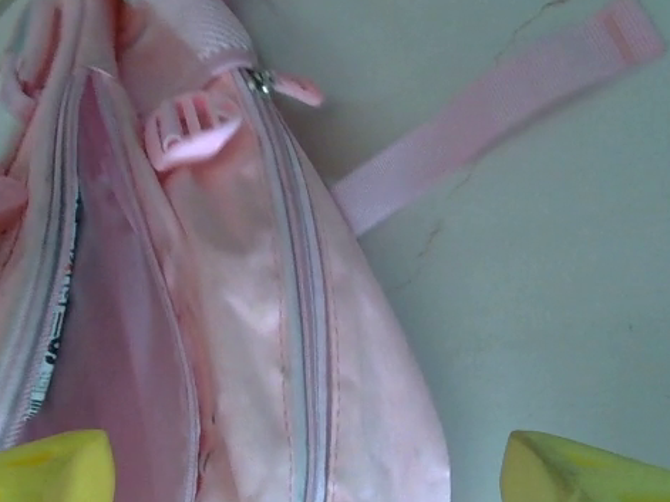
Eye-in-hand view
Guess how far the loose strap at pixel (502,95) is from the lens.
8.9 inches.
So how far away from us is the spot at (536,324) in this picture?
8.5 inches.
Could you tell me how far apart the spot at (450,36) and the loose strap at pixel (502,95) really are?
1.5 inches.
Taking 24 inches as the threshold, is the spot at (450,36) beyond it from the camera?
No.
